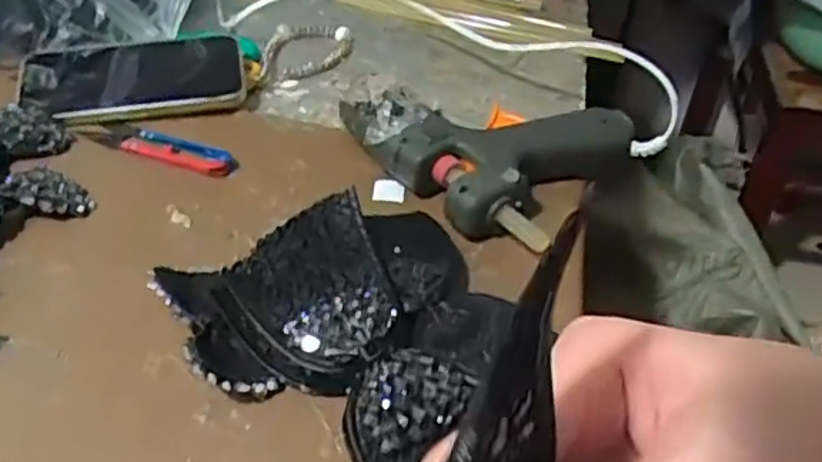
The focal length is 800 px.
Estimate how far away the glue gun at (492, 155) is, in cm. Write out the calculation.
Opposite edges: (339, 114), (633, 133)
Physical size ≈ 20.0 cm
Size in pixels = √((633 − 339)² + (133 − 114)²) = 295 px
Distance = focal length × physical size ÷ size in pixels = 800 × 20.0 ÷ 295 = 54.2 cm
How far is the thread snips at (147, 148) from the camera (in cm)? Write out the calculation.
Opposite edges: (77, 126), (232, 171)
Physical size ≈ 11.1 cm
Size in pixels = √((232 − 77)² + (171 − 126)²) = 161 px
Distance = focal length × physical size ÷ size in pixels = 800 × 11.1 ÷ 161 = 55.2 cm
